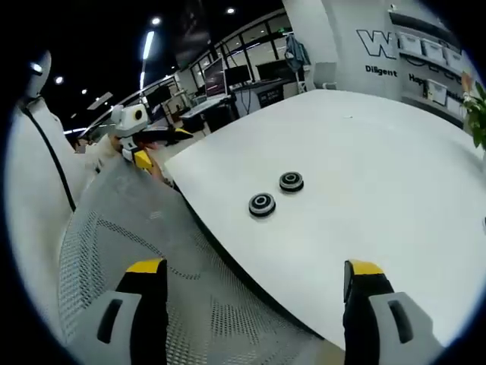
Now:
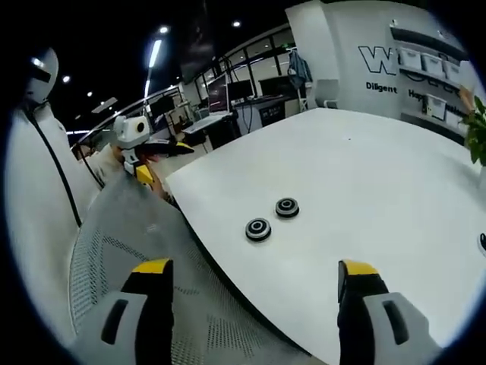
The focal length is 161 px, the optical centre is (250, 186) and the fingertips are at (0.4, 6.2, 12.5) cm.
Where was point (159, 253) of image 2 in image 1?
[158, 237]
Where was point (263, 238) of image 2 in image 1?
[267, 213]
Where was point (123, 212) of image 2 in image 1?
[120, 196]
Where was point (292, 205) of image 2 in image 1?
[297, 179]
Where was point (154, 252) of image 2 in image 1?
[154, 236]
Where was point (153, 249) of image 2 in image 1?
[151, 232]
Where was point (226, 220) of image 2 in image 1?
[228, 200]
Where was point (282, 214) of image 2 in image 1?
[287, 188]
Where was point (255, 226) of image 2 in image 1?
[259, 201]
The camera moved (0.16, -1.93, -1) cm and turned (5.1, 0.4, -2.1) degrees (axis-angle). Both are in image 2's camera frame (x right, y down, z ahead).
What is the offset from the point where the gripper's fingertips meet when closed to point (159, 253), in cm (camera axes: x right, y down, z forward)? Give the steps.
Same point in image 1: (158, 237)
Lens distortion: too large to triangulate
Depth by eye ≈ 23.8 cm
Right of the camera ≈ -16.2 cm
Down from the camera ≈ 11.9 cm
From the fingertips = (right, down, depth) - fingertips = (-16.2, 11.9, 23.8) - (0.4, 6.2, 12.5) = (-16.6, 5.7, 11.3) cm
Between the fingers? no
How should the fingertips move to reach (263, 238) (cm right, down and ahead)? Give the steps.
Same point in image 1: (267, 213)
Lens distortion: small
Corrected for the turn = (267, 213) rotated by (-5.1, -0.4, 2.1) degrees = (265, 229)
Shift in y = 229 - 238 = -9 px, too small to triangulate
Depth by eye ≈ 25.8 cm
Right of the camera ≈ 2.3 cm
Down from the camera ≈ 8.5 cm
From the fingertips = (right, down, depth) - fingertips = (2.3, 8.5, 25.8) - (0.4, 6.2, 12.5) = (1.9, 2.3, 13.3) cm
Between the fingers? no
